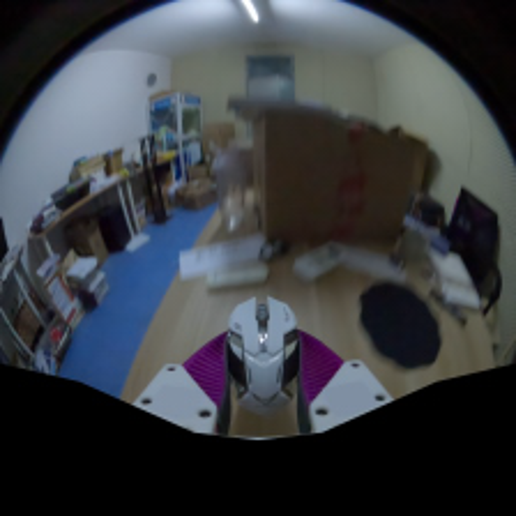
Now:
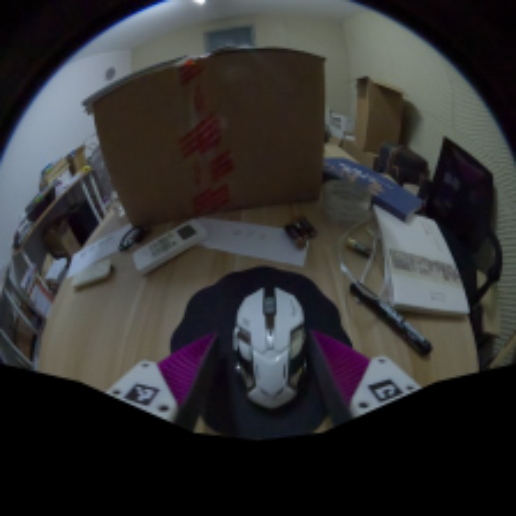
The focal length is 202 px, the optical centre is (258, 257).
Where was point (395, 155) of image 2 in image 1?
[419, 201]
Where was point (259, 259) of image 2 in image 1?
[385, 275]
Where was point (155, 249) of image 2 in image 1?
[316, 262]
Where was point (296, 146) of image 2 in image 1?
[396, 203]
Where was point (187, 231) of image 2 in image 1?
[333, 252]
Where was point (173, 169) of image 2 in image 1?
[325, 202]
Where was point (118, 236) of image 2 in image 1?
[250, 246]
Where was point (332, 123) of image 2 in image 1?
hidden
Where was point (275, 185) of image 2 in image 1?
[379, 227]
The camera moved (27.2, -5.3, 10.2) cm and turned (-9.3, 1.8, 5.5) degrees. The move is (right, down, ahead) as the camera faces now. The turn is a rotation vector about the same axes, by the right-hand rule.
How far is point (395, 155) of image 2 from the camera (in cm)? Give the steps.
Same point in image 1: (419, 201)
Lens distortion: too large to triangulate
Depth ≈ 113.2 cm
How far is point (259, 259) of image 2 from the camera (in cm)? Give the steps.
Same point in image 1: (385, 275)
Lens distortion: too large to triangulate
Depth ≈ 29.7 cm
